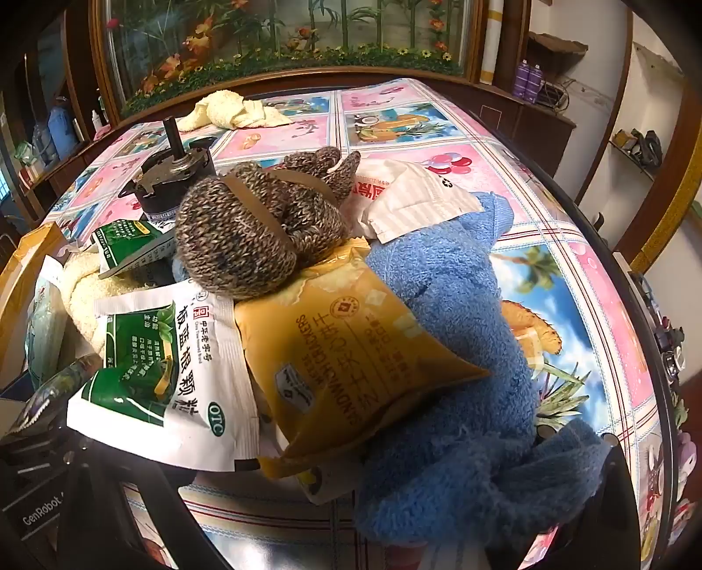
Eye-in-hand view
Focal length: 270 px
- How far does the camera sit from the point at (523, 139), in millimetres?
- 941mm.
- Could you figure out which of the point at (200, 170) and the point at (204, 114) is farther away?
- The point at (204, 114).
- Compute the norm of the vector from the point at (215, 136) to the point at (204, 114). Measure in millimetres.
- 79mm.
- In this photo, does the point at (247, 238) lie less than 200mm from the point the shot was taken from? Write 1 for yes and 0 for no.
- 1
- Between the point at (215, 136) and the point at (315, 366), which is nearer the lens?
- The point at (315, 366).
